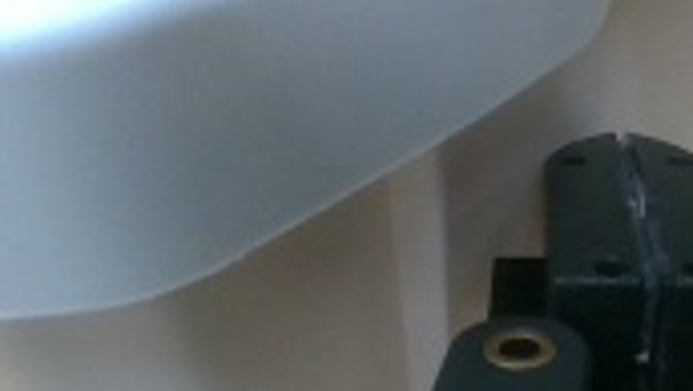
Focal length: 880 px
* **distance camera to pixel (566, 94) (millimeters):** 93
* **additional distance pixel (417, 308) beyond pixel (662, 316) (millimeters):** 20
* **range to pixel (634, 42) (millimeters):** 99
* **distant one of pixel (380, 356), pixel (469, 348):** pixel (380, 356)
